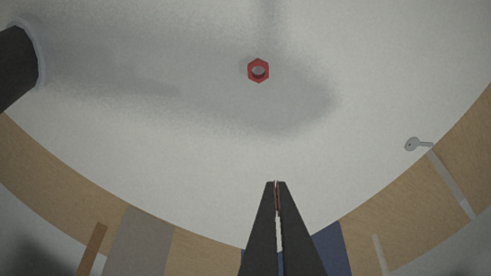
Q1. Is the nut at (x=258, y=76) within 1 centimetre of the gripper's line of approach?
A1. no

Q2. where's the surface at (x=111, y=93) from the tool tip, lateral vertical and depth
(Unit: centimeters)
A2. 15.2 centimetres to the left, 1.5 centimetres up, 8.7 centimetres forward

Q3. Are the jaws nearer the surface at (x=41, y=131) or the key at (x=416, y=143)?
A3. the key at (x=416, y=143)

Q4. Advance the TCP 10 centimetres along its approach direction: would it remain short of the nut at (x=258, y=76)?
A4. no

